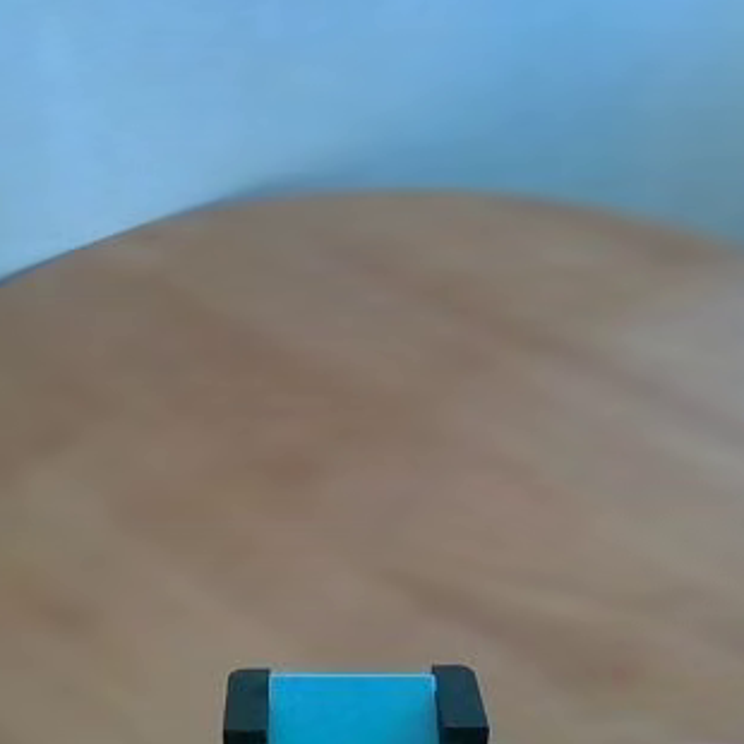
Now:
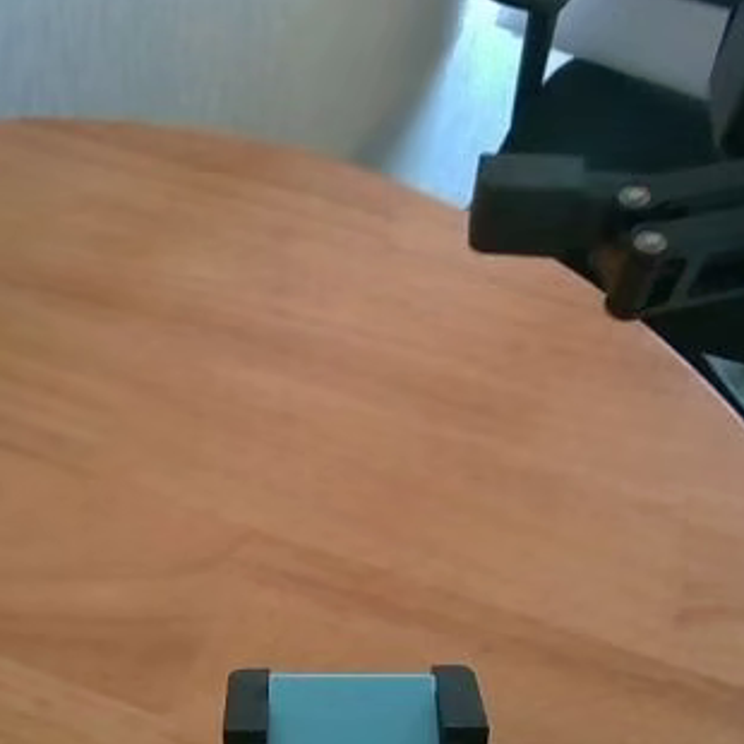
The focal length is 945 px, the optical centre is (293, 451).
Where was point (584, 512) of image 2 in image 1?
out of view
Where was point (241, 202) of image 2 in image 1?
[706, 291]
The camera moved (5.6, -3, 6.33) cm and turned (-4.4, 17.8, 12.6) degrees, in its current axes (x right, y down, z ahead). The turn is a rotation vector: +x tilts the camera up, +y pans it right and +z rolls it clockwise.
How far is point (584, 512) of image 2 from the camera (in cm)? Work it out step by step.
Same point in image 1: out of view, so can't triangulate
Estimated depth ≈ 35.2 cm
